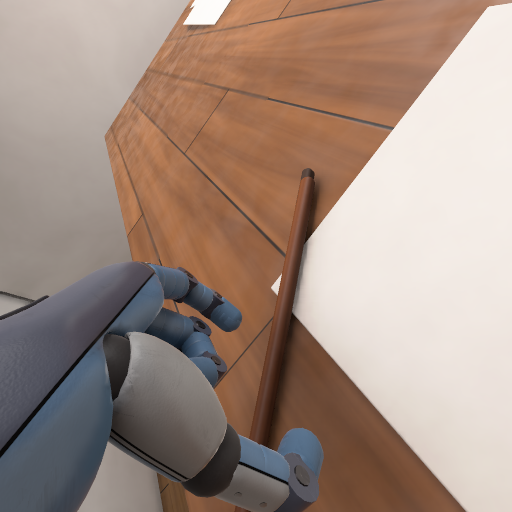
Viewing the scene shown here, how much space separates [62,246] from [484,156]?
1785 millimetres

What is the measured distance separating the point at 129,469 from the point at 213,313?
145.8cm

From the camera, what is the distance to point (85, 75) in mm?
1280

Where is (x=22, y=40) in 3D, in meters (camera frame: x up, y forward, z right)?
(0.794, 1.155, -0.860)

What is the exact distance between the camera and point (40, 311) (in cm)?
7.1

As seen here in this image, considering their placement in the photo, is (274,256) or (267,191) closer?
(274,256)

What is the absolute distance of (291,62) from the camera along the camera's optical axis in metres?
0.343

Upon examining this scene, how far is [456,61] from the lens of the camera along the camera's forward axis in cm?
18.9

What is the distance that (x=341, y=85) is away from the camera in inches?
10.38

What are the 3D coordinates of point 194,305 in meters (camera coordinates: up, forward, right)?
(-0.025, 0.160, -0.031)

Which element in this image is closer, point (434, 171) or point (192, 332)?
point (192, 332)

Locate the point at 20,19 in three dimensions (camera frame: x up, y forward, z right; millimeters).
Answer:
(850, 1126, -846)

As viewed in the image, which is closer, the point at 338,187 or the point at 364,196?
the point at 364,196

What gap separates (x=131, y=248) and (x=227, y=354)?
287 millimetres

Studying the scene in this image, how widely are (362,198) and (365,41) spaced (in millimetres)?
164

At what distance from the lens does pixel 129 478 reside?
1.232 meters

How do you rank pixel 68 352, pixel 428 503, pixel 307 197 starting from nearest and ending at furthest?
pixel 68 352
pixel 428 503
pixel 307 197

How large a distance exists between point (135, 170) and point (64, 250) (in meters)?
1.229

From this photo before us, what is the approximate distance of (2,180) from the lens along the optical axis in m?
1.337

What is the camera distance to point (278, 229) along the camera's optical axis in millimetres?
244

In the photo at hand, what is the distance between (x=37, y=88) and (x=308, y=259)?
1.520 m

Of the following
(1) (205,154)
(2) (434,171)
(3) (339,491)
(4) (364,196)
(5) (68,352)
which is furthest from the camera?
(1) (205,154)

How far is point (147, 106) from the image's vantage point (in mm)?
783
